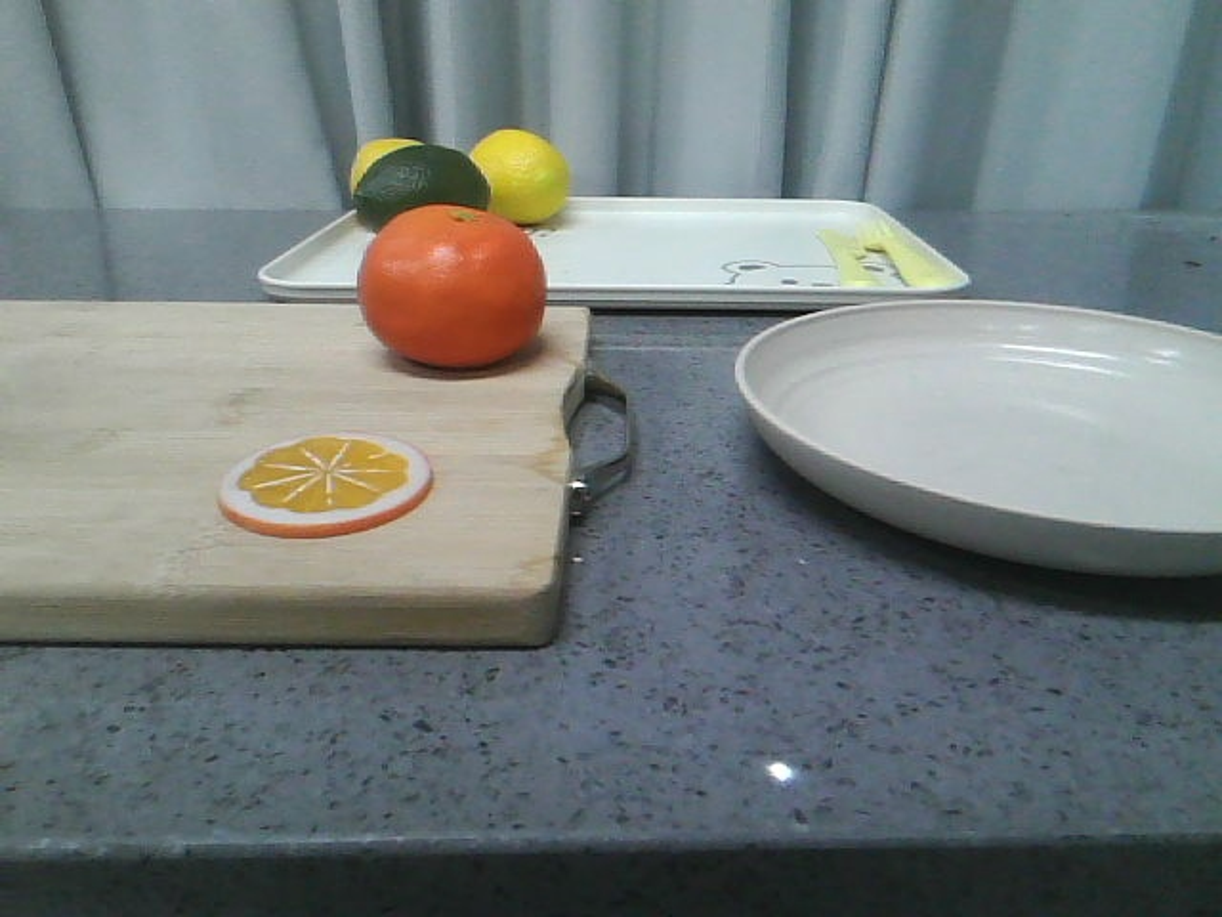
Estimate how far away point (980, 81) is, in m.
0.780
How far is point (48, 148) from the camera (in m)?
0.724
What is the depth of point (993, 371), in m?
0.386
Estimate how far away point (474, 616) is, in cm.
22.0
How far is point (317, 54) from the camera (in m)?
0.780
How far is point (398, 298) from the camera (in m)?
0.332
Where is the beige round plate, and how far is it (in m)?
(1129, 407), 0.354 m
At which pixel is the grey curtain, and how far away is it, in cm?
(911, 107), 73.5 cm
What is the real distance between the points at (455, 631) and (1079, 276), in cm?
74.4
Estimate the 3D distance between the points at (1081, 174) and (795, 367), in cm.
54.7
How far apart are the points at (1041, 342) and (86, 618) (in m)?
0.355
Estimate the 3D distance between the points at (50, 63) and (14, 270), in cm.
16.4
